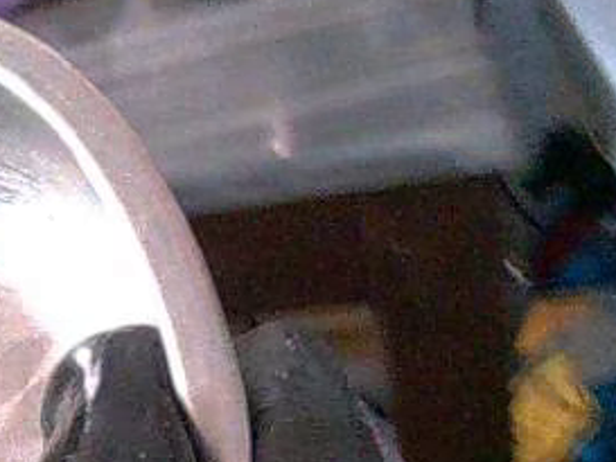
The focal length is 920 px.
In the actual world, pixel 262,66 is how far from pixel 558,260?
49.8 cm
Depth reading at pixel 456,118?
42.9 cm
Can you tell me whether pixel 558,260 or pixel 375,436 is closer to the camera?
pixel 375,436
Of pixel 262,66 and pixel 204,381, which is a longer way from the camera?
pixel 262,66
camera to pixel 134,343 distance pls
8.3 cm
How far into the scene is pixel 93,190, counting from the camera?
9.4 cm
